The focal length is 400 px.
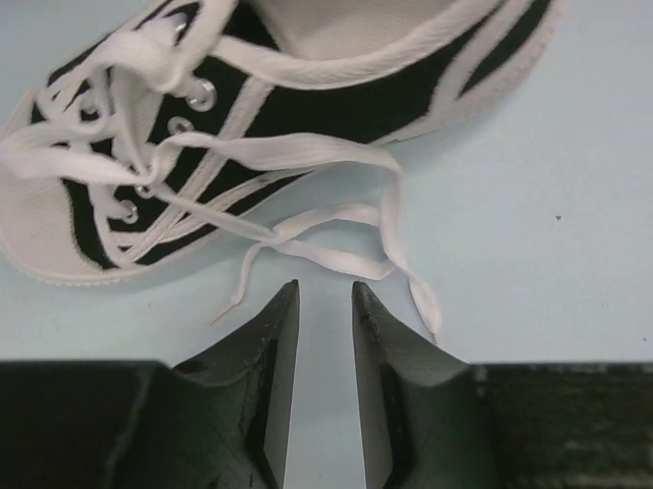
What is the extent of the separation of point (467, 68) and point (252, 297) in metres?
0.140

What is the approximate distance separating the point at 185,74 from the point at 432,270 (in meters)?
0.131

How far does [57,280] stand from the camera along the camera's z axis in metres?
0.173

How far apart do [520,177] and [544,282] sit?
49 mm

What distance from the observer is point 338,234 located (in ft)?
0.615

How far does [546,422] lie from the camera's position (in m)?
0.032

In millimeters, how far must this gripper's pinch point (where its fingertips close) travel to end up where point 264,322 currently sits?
47

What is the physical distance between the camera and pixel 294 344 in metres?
0.130

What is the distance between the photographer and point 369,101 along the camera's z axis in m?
0.110

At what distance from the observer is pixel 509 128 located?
169 mm

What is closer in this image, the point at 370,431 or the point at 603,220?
the point at 370,431

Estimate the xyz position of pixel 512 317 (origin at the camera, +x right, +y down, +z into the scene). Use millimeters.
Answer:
(84, 32, 183)

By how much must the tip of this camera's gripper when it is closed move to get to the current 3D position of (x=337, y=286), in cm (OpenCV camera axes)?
(0.5, 0.1, 4.3)

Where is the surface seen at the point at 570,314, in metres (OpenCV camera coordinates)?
(0.109, 0.030, 0.179)

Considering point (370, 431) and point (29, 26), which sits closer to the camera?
point (370, 431)

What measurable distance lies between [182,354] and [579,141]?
0.703 ft

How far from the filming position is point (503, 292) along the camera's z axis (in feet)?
0.595

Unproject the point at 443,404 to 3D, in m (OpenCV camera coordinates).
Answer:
(0.013, 0.018, 0.045)

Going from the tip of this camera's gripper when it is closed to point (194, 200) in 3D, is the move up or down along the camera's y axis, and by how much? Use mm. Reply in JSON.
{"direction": "up", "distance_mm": 34}

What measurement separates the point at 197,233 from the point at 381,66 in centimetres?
9.0

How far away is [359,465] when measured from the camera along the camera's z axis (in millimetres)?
208

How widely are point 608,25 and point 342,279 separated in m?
0.151

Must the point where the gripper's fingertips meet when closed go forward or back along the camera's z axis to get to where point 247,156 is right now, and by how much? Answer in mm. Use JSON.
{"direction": "back", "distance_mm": 39}

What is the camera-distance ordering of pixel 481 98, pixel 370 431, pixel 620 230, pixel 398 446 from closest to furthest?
pixel 398 446
pixel 370 431
pixel 481 98
pixel 620 230

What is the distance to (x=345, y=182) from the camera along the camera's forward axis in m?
0.183

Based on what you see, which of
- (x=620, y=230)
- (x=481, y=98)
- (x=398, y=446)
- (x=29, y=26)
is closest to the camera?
(x=398, y=446)

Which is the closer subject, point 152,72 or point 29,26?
point 152,72
